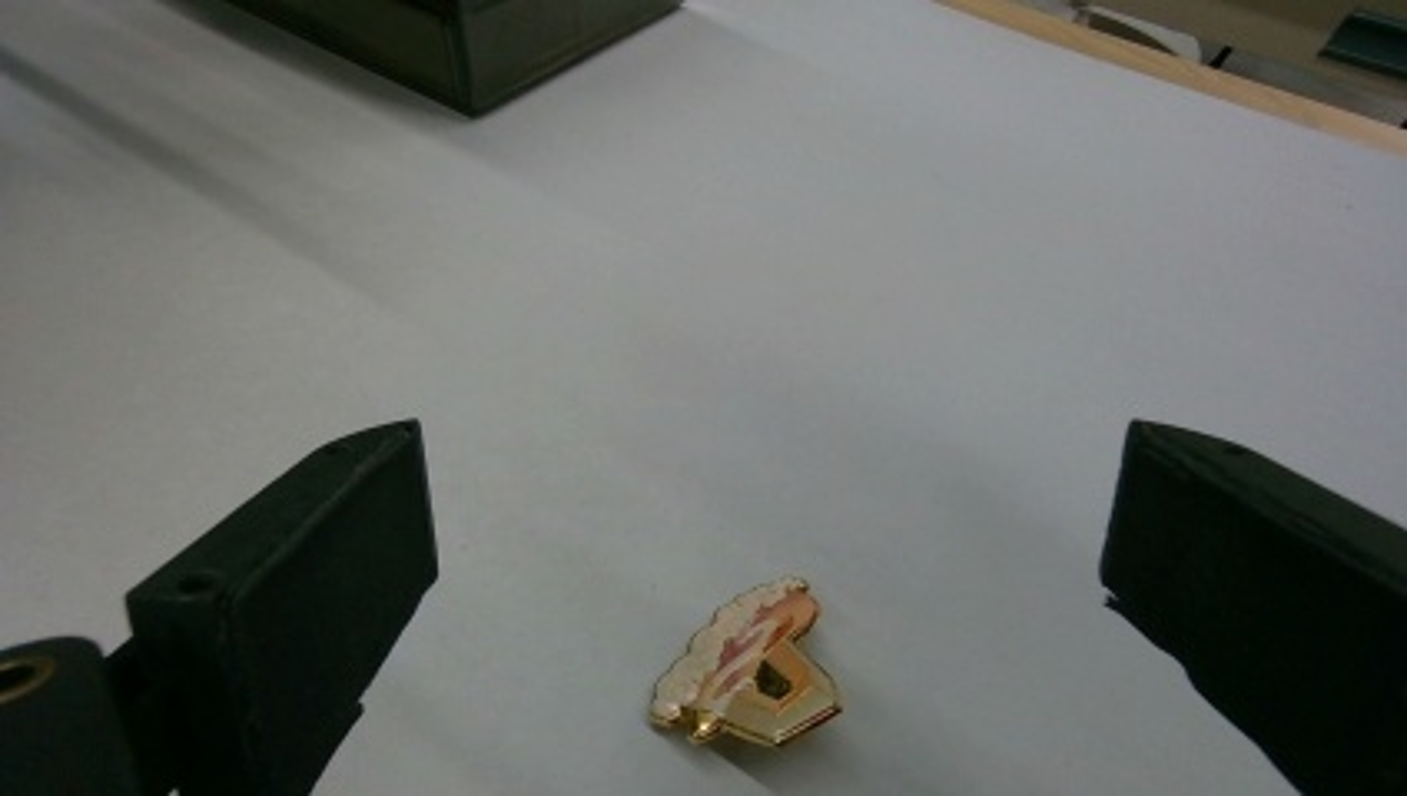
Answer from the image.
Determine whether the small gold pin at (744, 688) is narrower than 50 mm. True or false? true
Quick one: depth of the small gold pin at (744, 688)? About 12.6 cm.
